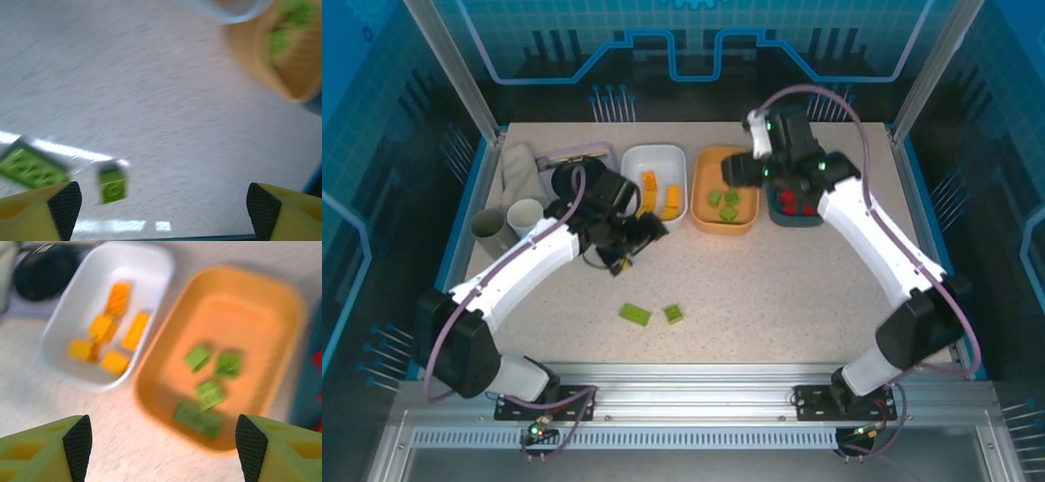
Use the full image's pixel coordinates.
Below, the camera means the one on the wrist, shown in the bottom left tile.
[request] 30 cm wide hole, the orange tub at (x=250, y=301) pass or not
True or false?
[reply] True
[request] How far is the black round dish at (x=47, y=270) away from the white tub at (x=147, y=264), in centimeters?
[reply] Straight line: 23 cm.
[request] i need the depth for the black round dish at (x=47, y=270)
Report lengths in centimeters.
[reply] Roughly 49 cm.
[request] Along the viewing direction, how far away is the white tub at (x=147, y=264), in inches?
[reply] Roughly 17 in from the viewpoint.
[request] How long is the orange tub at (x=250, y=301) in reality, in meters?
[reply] Looks like 0.24 m.
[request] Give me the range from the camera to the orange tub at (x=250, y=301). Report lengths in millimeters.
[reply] Roughly 379 mm from the viewpoint.
